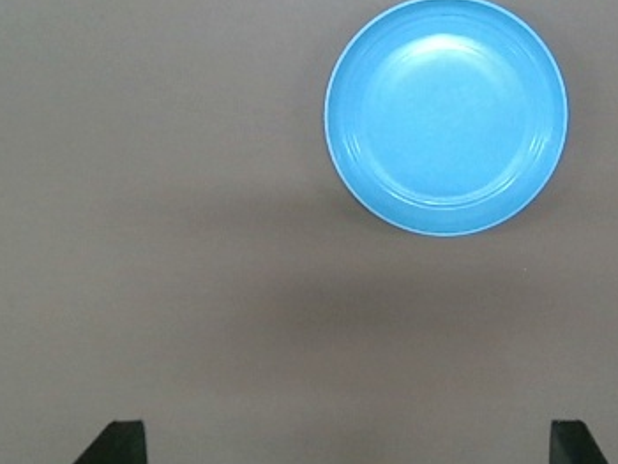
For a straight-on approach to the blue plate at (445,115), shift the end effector 0.053m right and 0.077m up.
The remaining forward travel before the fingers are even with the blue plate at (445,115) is 0.419m.
